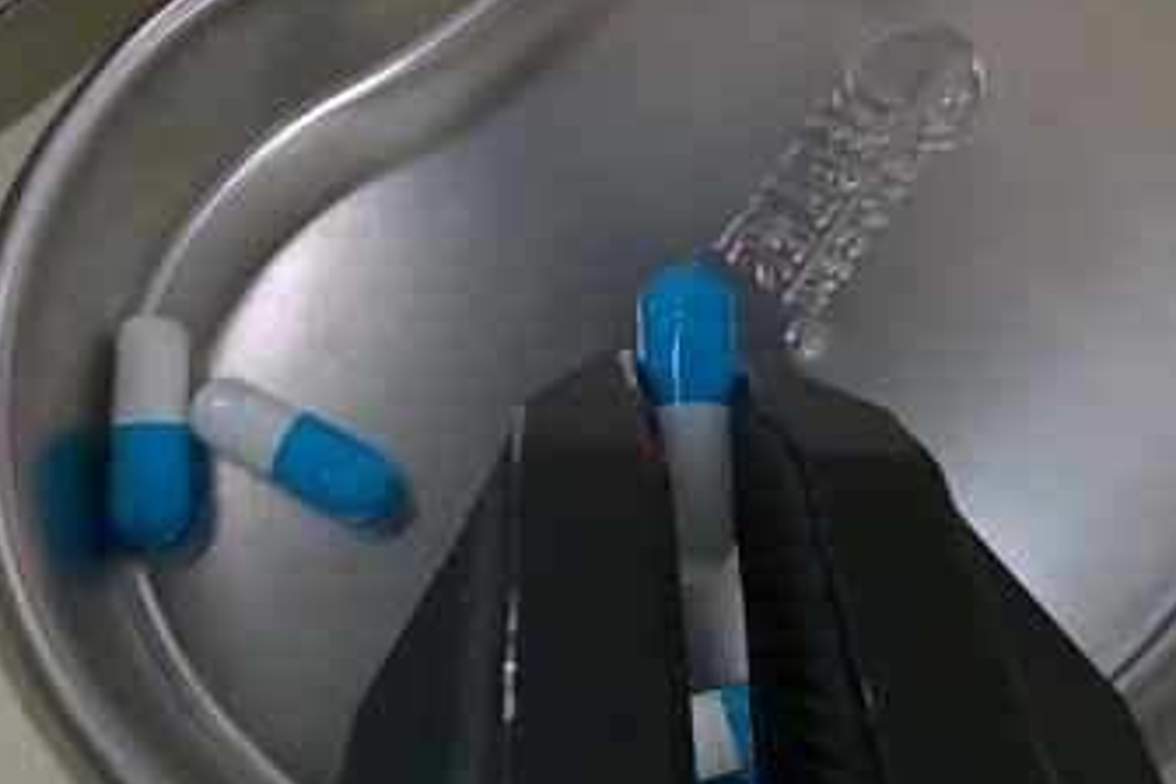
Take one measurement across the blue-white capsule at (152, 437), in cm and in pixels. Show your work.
True size ≈ 2.2 cm
Opposite edges: (152, 316), (152, 547)
Size in pixels = 547 - 316 = 231 px
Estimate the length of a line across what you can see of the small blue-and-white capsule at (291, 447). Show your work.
True size ≈ 2.3 cm
Opposite edges: (197, 395), (405, 510)
Size in pixels = √((405 - 197)² + (510 - 395)²) = 238 px
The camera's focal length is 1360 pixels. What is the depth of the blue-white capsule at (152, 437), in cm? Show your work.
Depth = focal length · true size / size in pixels = 1360 · 2.2 / 231 = 13.0 cm
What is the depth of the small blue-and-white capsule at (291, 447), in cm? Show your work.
Depth = focal length · true size / size in pixels = 1360 · 2.3 / 238 = 13.1 cm
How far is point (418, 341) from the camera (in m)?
0.138
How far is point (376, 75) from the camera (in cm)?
14.5
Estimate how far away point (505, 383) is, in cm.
13.6
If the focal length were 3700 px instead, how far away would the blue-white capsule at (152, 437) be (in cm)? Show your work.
Depth = focal length · true size / size in pixels = 3700 · 2.2 / 231 = 35.2 cm
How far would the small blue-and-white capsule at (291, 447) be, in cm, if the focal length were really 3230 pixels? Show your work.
Depth = focal length · true size / size in pixels = 3230 · 2.3 / 238 = 31.2 cm
